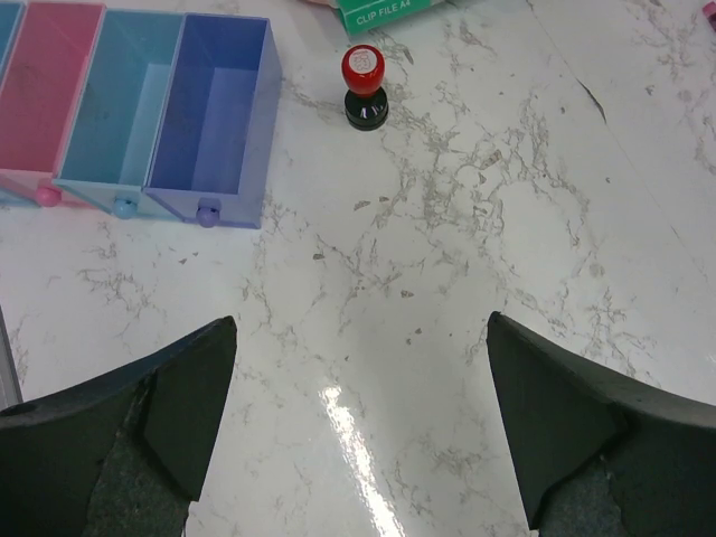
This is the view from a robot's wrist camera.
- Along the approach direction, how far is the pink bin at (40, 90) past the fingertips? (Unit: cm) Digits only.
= 30.4
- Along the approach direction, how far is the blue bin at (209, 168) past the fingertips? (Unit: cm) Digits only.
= 26.1
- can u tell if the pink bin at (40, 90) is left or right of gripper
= left
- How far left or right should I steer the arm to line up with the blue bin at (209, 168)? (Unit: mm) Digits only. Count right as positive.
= -146
